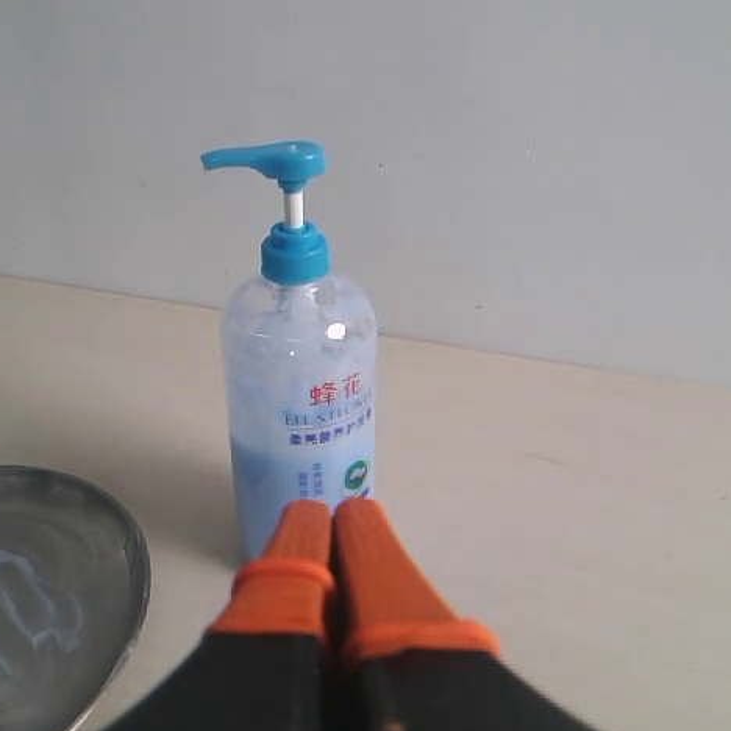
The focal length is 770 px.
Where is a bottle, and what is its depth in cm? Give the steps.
Pixel: (299, 327)
Endpoints: (224, 354), (376, 339)
Size in the image = sqrt((376 - 224)**2 + (354 - 339)**2) = 153 px
True size ~ 8.3 cm
Distance from the camera = focal length * true size / size in the image = 770 * 8.3 / 153 = 41.8 cm
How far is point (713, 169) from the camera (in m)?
0.55
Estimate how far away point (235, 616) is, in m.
0.08
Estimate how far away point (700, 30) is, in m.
0.51
